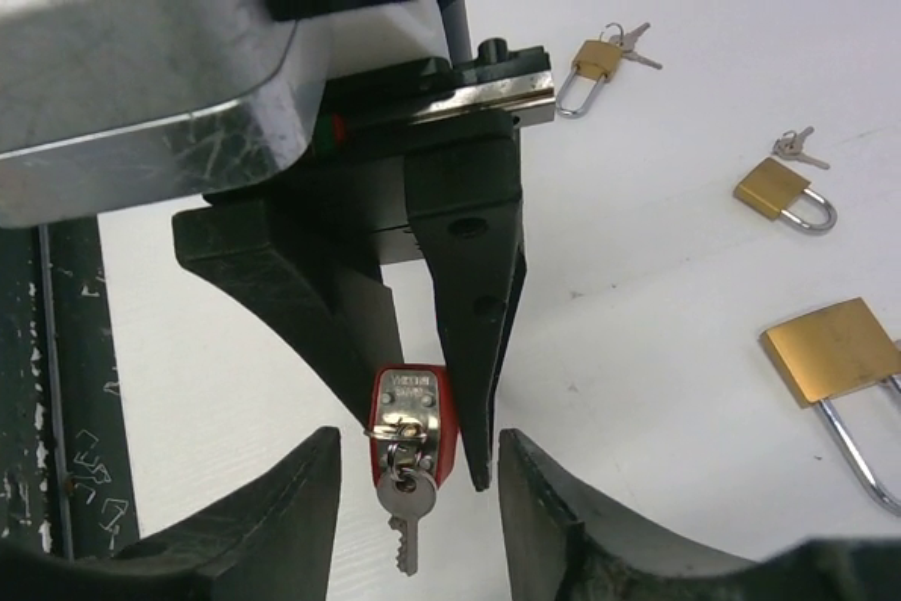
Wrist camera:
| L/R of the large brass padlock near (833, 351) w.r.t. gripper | right |
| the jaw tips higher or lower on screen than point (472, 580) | higher |
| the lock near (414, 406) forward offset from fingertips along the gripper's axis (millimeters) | 8 |
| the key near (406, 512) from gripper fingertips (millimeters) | 17 |
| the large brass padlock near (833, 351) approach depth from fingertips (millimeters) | 124 |
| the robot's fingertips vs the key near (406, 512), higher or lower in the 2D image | higher |
